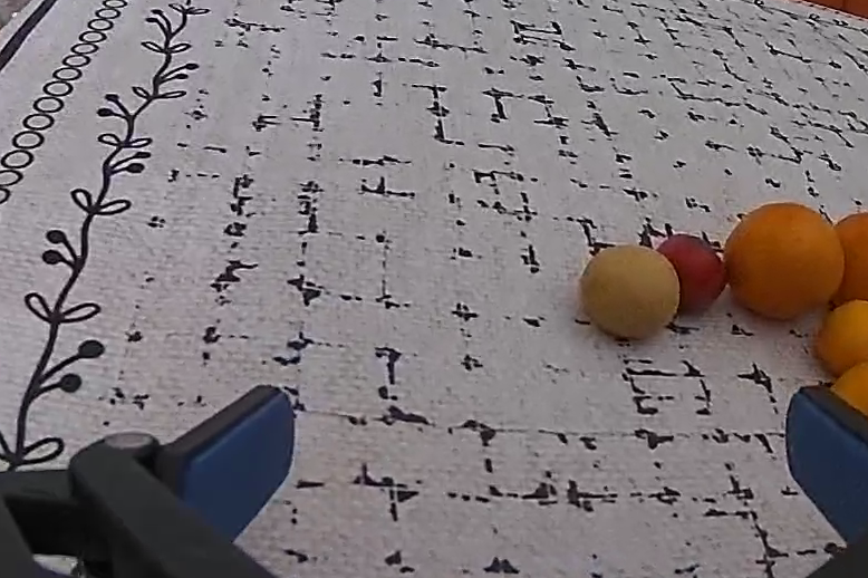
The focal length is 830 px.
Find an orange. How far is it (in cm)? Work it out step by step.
Location: (784, 257)
Edges: (729, 283), (836, 237)
Apparent span = sqrt((836 - 729)**2 + (283 - 237)**2) = 116 px
Real span ~ 3.7 cm
Depth = focal length * real span / apparent span = 830 * 3.7 / 116 = 26.5 cm
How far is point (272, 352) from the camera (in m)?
0.194
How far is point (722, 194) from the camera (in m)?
0.311
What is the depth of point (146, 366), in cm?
17.9
